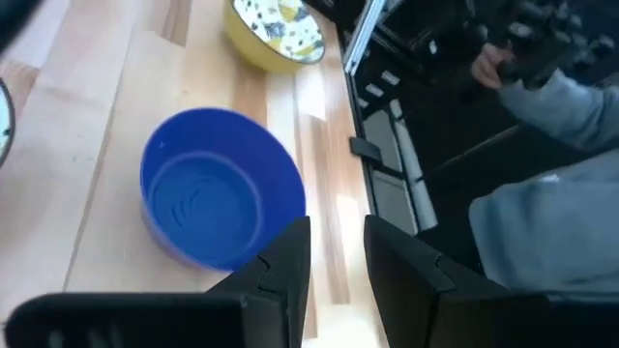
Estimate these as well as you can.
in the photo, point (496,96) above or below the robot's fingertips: above
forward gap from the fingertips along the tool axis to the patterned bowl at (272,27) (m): 0.32
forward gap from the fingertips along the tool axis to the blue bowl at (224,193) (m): 0.15
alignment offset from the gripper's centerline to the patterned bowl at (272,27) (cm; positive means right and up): -6, 10
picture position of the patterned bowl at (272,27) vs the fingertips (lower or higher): higher
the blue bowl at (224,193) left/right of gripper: left
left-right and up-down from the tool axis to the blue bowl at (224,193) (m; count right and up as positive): -0.08, -0.05
